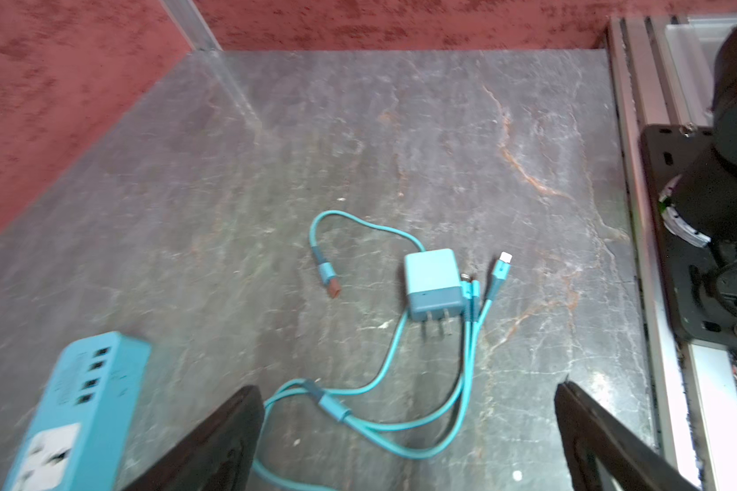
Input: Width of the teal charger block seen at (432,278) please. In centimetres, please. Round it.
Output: 4 cm
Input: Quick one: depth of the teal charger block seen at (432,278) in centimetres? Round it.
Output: 23 cm
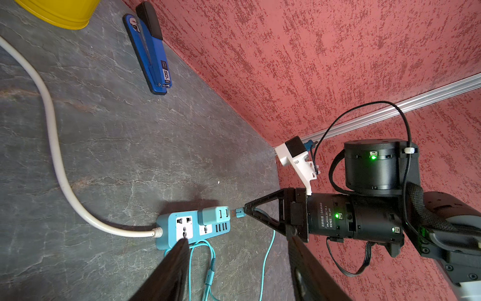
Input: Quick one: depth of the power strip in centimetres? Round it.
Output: 30 cm
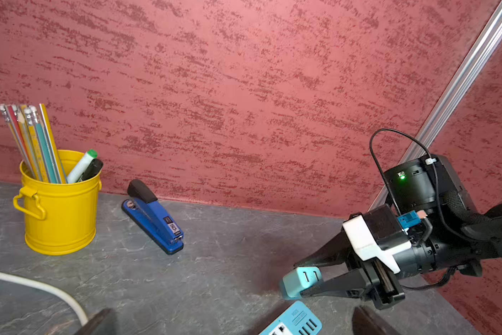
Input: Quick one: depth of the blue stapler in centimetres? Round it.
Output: 44 cm
